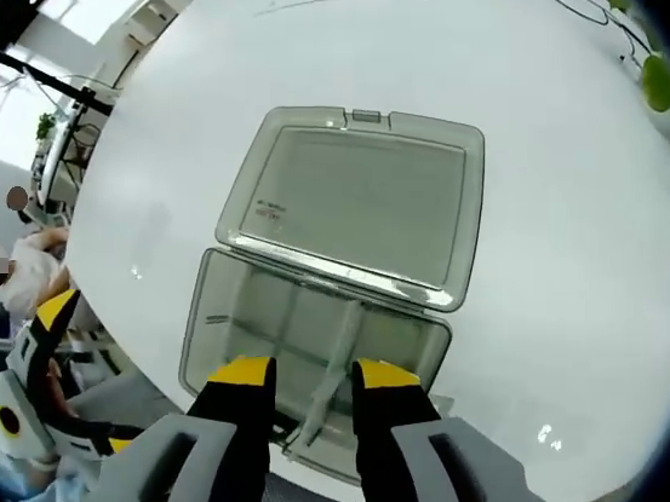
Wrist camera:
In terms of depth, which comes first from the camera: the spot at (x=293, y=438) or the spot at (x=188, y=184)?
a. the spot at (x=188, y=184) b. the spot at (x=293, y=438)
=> b.
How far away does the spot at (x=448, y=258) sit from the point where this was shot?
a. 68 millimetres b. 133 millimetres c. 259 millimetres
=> b.
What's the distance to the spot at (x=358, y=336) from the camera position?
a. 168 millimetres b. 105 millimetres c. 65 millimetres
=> a.
